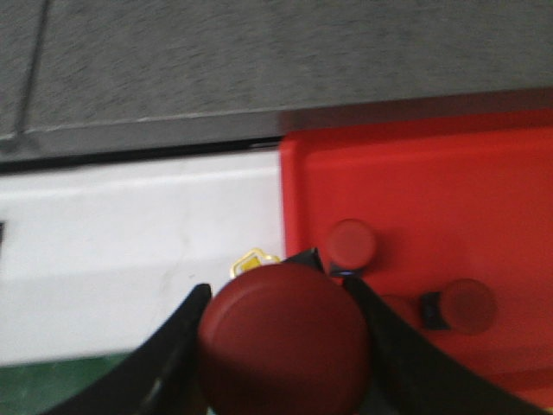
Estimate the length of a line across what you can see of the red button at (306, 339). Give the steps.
Actual size ≈ 3.4 cm
Edges: (199, 339), (367, 339)
Apparent size = 367 − 199 = 168 px
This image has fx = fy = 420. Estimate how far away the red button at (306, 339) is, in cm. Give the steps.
Depth = focal length × actual size / apparent size = 420 × 3.4 / 168 = 8.5 cm
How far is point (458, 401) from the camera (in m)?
0.062
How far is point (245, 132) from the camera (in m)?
0.359
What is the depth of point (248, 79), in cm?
33.5
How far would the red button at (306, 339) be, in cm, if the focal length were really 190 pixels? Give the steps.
Depth = focal length × actual size / apparent size = 190 × 3.4 / 168 = 3.8 cm
